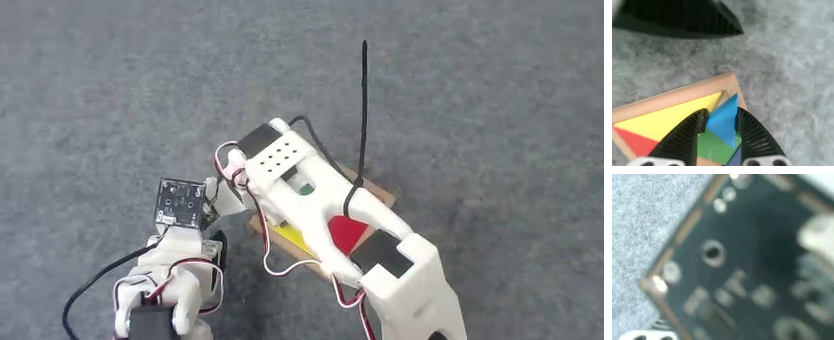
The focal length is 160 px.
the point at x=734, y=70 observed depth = 118 mm
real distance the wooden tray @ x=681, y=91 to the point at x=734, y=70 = 42 mm
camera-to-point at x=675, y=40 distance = 108 mm
